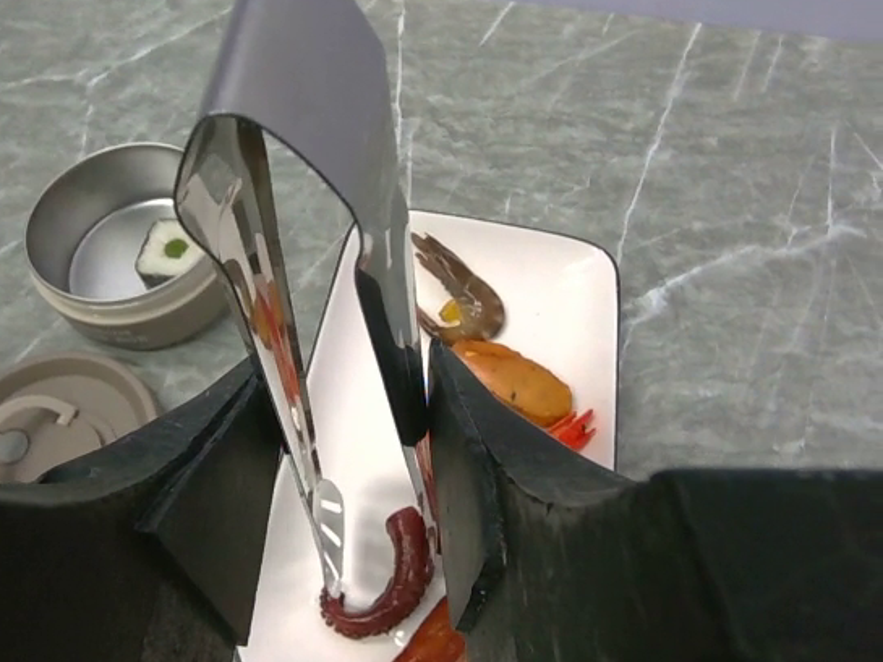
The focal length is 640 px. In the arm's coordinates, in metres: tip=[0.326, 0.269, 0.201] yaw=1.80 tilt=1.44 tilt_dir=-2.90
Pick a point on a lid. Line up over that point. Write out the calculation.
Lid: at (52, 408)
Spot straight below the gripper: (383, 519)
Offset right in the picture ≈ -0.170 m
Offset up in the picture ≈ 0.054 m
Picture right, in the arm's axes = (cos(yaw), sin(yaw)) = (cos(1.80), sin(1.80)) = (-0.227, 0.974)
Picture up, in the arm's axes = (-sin(yaw), cos(yaw)) = (-0.974, -0.227)
Move = offset right · picture right + offset up · picture up = -0.170 · (-0.227, 0.974) + 0.054 · (-0.974, -0.227) = (-0.014, -0.178) m
Target = tip + move = (0.326, 0.269) + (-0.014, -0.178) = (0.312, 0.091) m
Distance to move = √((-0.014)² + (-0.178)²) = 0.179 m
Lined up to begin with (within 0.02 m)? 0.179 ≥ 0.02, so no
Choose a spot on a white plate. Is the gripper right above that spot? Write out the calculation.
White plate: at (553, 282)
Spot straight below the gripper: (383, 519)
Offset right in the picture ≈ 0.095 m
Offset up in the picture ≈ 0.130 m
Picture right, in the arm's axes = (cos(yaw), sin(yaw)) = (cos(1.80), sin(1.80)) = (-0.227, 0.974)
Picture up, in the arm's axes = (-sin(yaw), cos(yaw)) = (-0.974, -0.227)
Move = offset right · picture right + offset up · picture up = 0.095 · (-0.227, 0.974) + 0.130 · (-0.974, -0.227) = (-0.148, 0.063) m
Target = tip + move = (0.326, 0.269) + (-0.148, 0.063) = (0.178, 0.332) m
Distance to move = √((-0.148)² + 0.063²) = 0.161 m
Lined up (within 0.02 m)? 0.161 ≥ 0.02, so no
